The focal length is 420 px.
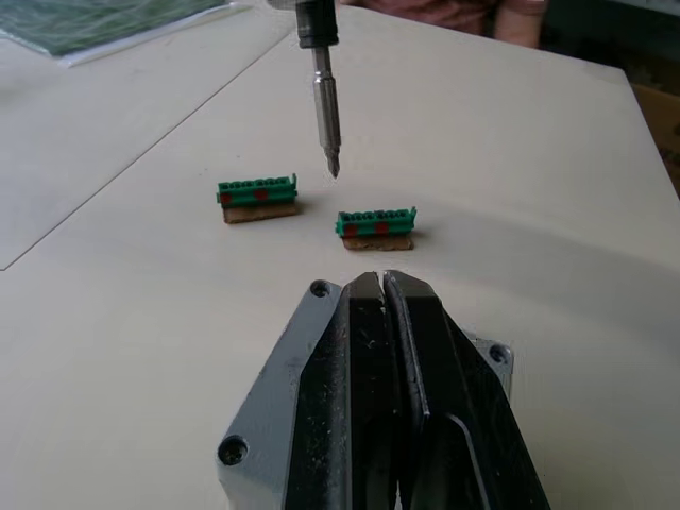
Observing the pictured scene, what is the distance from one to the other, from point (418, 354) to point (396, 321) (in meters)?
0.010

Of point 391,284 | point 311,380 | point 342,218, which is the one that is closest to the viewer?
point 311,380

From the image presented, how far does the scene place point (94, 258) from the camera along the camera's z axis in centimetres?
21.0

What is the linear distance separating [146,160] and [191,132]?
1.77 inches

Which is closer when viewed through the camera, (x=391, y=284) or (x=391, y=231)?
(x=391, y=284)

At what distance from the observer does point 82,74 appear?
0.330 meters

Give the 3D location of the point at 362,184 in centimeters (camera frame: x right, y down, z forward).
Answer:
(1.4, -4.9, 28.2)

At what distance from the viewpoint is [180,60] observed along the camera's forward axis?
371 millimetres

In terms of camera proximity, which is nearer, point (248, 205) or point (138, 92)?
point (248, 205)

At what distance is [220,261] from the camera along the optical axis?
0.220 meters

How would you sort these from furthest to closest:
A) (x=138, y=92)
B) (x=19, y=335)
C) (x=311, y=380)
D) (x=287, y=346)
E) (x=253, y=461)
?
1. (x=138, y=92)
2. (x=19, y=335)
3. (x=287, y=346)
4. (x=253, y=461)
5. (x=311, y=380)

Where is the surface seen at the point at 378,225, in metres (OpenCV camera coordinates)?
(0.021, -0.018, 0.241)

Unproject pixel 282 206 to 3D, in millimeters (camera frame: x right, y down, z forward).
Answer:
(-36, -30, 251)

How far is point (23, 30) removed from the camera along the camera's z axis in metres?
0.347

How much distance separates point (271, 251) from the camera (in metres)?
0.231

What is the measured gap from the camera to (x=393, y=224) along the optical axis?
24.4cm

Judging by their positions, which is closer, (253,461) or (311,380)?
(311,380)

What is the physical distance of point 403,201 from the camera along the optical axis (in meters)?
0.276

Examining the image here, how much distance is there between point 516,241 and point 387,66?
0.808 feet

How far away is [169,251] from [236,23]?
1.098 ft

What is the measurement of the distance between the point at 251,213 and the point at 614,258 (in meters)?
0.230

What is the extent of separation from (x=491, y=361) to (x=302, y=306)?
68 mm

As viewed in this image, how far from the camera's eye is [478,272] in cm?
24.1
